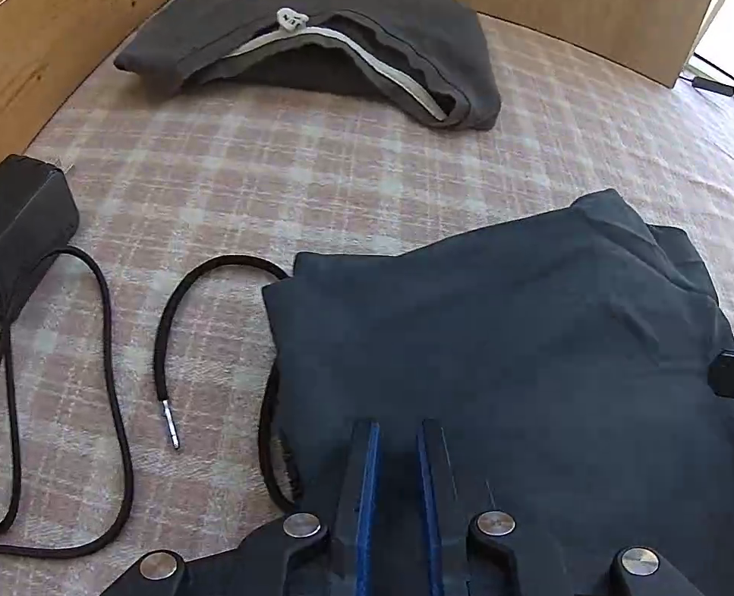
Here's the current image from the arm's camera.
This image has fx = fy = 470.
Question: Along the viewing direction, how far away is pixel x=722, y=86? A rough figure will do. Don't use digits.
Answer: Forty-eight centimetres

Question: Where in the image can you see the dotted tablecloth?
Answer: Can't see any dotted tablecloth

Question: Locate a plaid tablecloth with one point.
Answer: x=253, y=176

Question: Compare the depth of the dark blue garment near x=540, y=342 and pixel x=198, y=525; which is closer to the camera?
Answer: Pixel x=198, y=525

